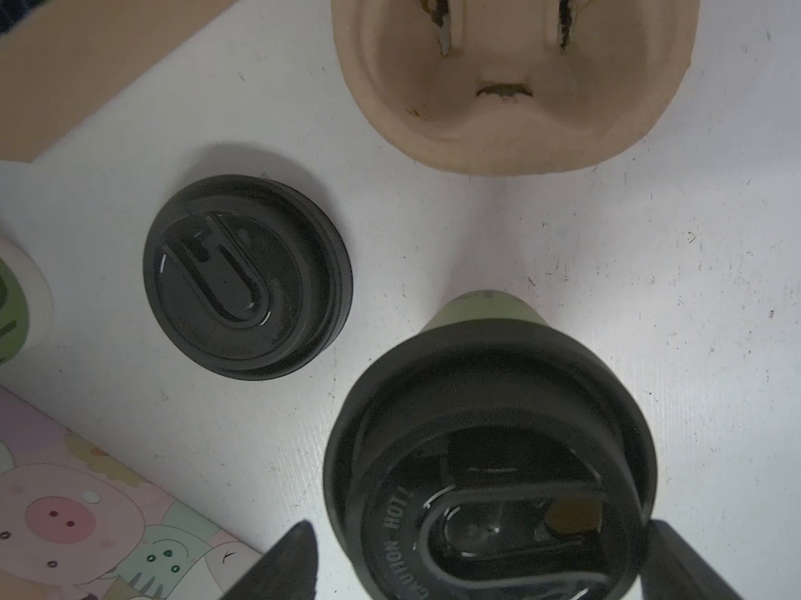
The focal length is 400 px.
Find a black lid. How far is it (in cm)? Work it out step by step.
Location: (249, 284)
Edge pixels: (176, 345), (316, 205)
Span in the image = √((316 − 176)² + (345 − 205)²) = 198 px
Actual span ≈ 8.8 cm
Distance = focal length × actual span / span in the image = 400 × 8.8 / 198 = 17.8 cm
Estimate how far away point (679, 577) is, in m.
0.076
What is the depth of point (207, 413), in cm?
22.2
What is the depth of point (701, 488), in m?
0.228
